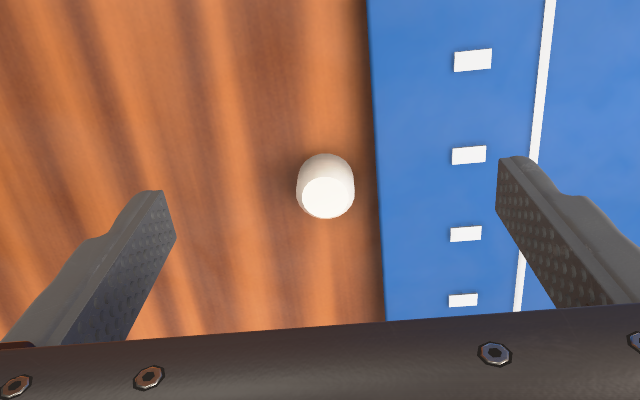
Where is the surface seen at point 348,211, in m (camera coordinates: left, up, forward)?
(-0.015, -0.006, 0.251)

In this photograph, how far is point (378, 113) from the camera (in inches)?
8.40

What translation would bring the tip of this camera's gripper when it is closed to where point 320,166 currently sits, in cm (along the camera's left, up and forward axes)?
(0.3, 1.5, 5.9)

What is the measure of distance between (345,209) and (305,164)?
29mm

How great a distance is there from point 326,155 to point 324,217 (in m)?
0.030

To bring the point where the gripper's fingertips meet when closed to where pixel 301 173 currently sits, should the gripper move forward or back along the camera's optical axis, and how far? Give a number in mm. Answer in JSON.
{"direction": "forward", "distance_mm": 66}

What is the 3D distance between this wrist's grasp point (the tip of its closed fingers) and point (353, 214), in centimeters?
9.0

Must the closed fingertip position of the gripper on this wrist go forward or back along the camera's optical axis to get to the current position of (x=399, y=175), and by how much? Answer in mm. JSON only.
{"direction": "forward", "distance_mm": 64}

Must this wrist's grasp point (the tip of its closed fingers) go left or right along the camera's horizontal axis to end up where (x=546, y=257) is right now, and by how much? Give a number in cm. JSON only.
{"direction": "right", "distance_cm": 5.4}

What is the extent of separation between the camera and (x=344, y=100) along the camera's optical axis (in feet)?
0.732

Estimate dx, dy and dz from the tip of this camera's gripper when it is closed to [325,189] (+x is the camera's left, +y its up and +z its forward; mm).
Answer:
(1, 5, 59)

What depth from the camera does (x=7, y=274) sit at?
276 millimetres

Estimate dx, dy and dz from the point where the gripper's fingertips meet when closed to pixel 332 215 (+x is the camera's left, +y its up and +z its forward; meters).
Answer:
(-0.003, -0.008, 0.066)

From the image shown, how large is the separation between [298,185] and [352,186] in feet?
0.083

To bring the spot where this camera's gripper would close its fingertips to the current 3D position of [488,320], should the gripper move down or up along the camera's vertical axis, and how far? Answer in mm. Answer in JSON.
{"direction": "down", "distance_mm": 19}

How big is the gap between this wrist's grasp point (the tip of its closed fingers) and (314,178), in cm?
5.8

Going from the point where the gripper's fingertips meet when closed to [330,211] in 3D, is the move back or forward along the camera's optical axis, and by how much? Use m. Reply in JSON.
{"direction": "forward", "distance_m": 0.065}

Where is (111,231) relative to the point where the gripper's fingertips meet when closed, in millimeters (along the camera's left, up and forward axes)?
(64, -9, -25)

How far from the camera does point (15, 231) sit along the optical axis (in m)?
0.262

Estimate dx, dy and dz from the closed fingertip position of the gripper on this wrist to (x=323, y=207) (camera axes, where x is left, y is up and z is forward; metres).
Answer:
(0.002, -0.004, 0.064)
